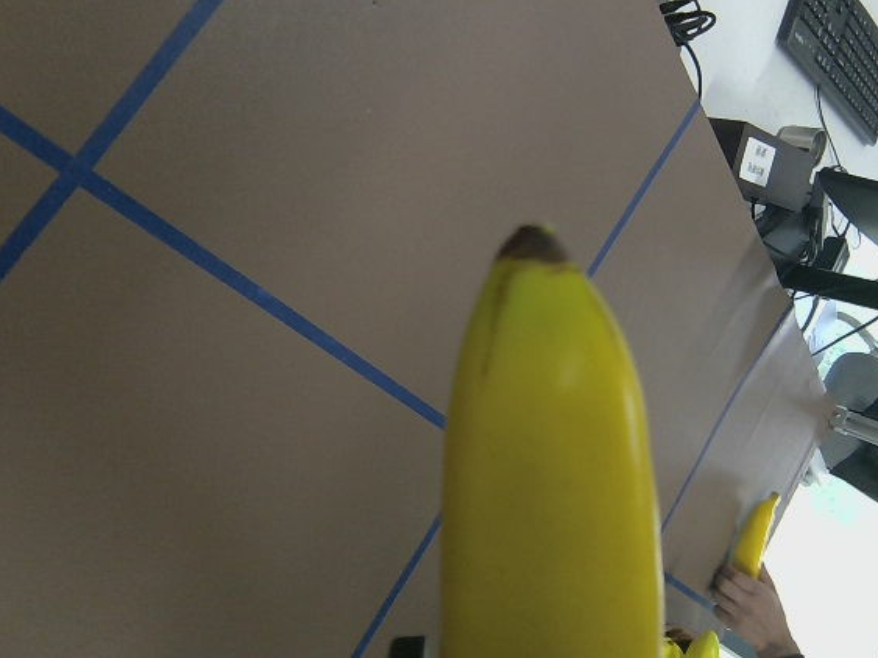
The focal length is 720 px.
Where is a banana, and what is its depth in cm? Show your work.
Location: (747, 555)
Opposite edges: (744, 571), (763, 501)
Apparent size = sqrt((763 - 744)^2 + (571 - 501)^2) = 73 px
True size: about 11.0 cm
Depth = focal length * true size / apparent size = 720 * 11.0 / 73 = 108.5 cm
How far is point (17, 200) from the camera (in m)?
0.343
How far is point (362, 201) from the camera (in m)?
0.477
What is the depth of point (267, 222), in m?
0.434
